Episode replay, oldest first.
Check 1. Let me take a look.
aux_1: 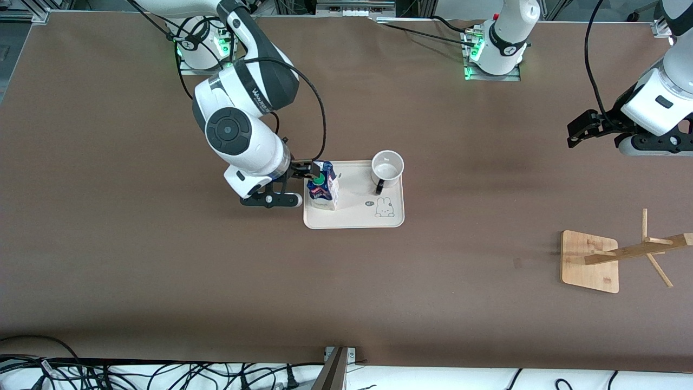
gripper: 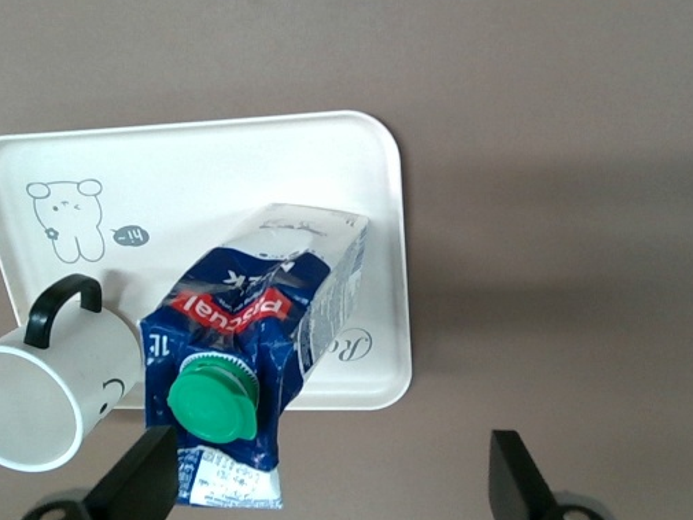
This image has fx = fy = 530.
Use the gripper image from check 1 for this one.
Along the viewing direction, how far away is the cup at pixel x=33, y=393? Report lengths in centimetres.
About 40.1 centimeters

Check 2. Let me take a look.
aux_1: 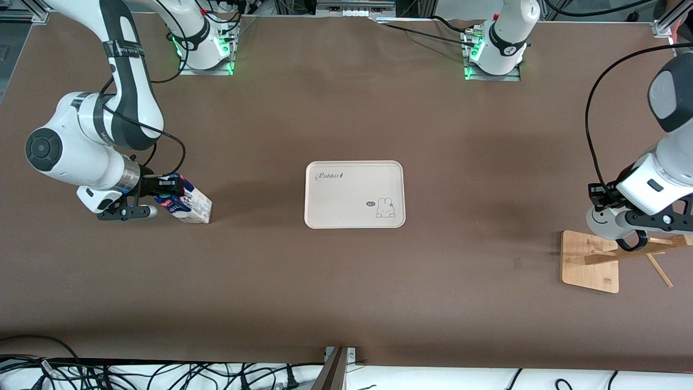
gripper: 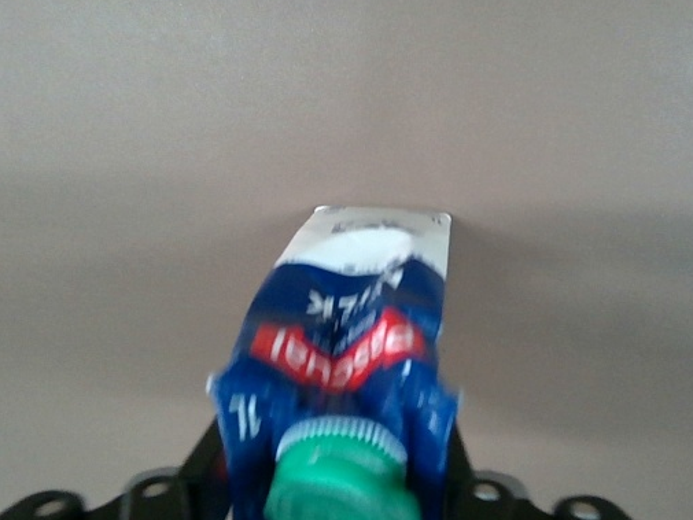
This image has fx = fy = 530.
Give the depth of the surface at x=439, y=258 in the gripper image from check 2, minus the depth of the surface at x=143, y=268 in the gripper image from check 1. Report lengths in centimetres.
-19.8 centimeters

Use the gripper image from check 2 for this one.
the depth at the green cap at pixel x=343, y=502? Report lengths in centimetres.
About 10.8 centimeters

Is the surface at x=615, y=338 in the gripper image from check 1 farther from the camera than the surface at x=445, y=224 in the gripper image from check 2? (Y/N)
Y

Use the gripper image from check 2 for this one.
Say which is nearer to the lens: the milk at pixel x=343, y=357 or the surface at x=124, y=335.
The milk at pixel x=343, y=357

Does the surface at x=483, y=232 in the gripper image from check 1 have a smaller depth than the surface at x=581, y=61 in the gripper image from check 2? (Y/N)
N

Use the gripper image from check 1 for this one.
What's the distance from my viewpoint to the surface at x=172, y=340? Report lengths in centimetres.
About 20.1 centimeters

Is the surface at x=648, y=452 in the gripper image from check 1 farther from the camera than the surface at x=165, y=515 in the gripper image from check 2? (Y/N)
Y

